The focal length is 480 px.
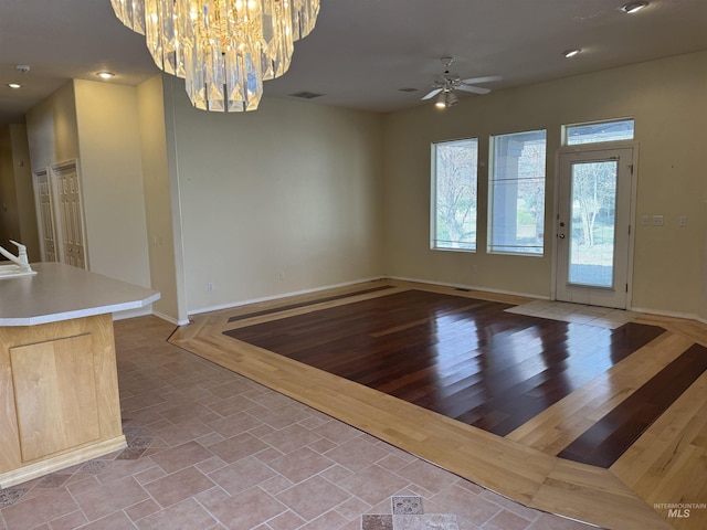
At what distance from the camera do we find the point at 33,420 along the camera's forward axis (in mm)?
2537

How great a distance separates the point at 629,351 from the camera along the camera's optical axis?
4.31m

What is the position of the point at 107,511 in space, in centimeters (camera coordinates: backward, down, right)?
(-223, 115, -115)

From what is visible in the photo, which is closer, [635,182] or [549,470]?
[549,470]

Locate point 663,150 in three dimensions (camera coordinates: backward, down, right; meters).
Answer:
(-5.39, -1.29, 3.50)

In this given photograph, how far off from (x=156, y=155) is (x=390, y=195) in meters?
4.09

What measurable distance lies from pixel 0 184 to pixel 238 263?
6.05 m

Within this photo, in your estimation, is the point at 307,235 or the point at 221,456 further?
the point at 307,235

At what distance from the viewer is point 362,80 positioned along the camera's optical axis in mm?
5875

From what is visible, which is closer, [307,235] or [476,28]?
[476,28]

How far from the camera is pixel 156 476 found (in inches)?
99.0

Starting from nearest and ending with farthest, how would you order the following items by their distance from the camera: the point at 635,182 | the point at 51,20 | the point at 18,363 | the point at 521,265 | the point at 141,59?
the point at 18,363 < the point at 51,20 < the point at 141,59 < the point at 635,182 < the point at 521,265

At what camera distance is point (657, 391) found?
135 inches

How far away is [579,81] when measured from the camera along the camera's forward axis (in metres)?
5.91

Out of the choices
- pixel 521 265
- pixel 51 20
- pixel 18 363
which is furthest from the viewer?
pixel 521 265

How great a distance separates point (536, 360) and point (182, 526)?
3121mm

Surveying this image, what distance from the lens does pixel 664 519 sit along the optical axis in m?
2.09

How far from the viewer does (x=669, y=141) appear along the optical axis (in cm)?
533

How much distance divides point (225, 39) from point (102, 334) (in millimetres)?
1830

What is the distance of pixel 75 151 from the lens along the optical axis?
562cm

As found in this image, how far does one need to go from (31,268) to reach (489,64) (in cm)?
488

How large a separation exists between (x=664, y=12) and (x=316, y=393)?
161 inches

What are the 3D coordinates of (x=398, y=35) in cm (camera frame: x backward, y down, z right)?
(-428, -206, 40)
